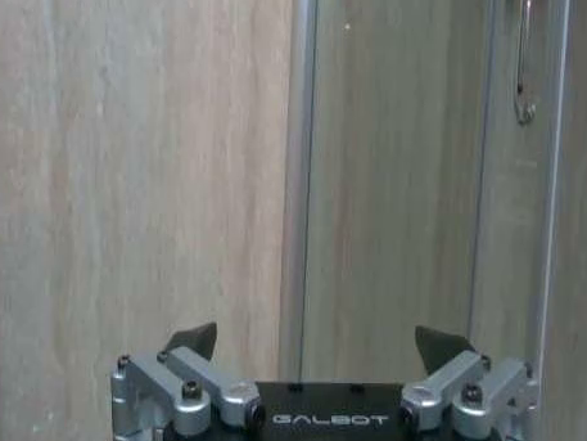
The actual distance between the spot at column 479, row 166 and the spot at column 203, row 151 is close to 17 inches.
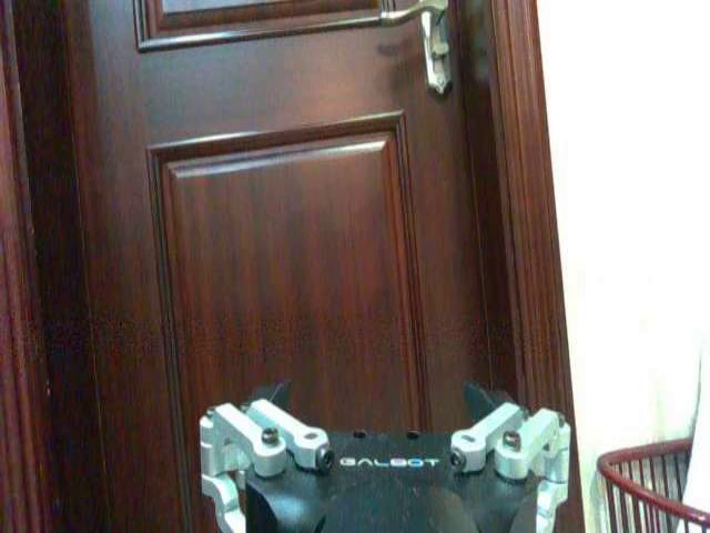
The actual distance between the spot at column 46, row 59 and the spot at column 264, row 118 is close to 13 inches.
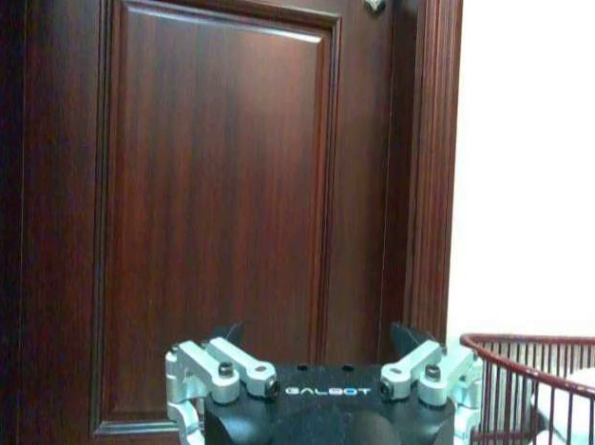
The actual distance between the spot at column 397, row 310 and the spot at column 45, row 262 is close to 25 inches.
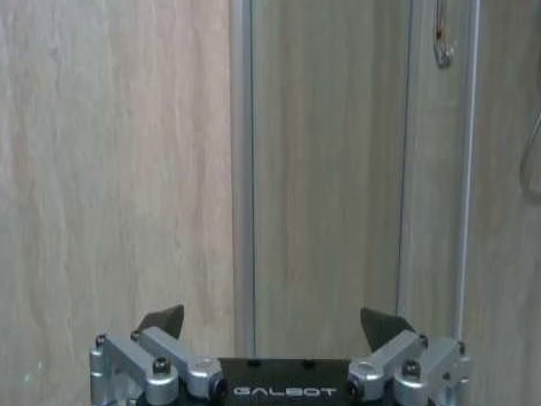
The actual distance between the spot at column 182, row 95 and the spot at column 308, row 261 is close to 13 inches.
